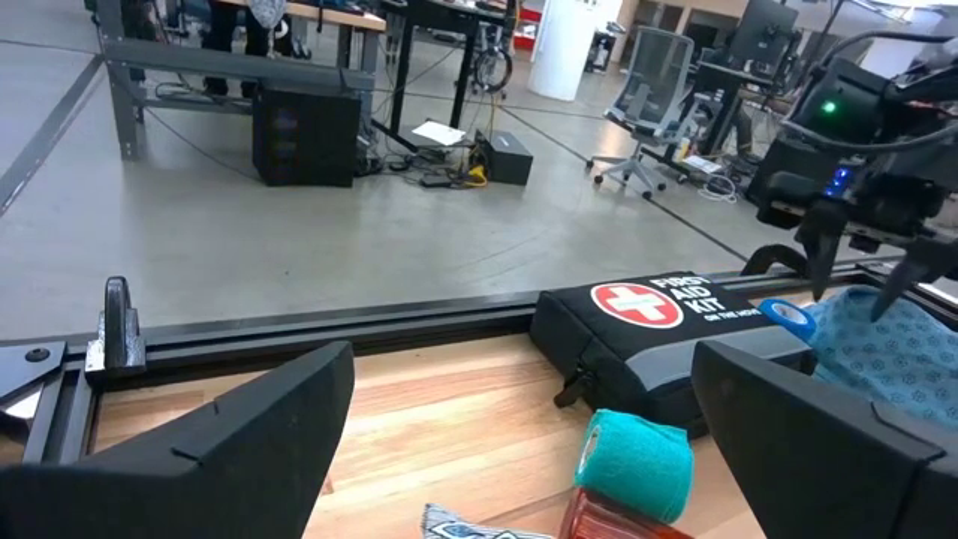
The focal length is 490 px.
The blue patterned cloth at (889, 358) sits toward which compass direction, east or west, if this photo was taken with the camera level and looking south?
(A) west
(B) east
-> A
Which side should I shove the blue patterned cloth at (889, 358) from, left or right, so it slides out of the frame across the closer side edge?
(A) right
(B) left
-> B
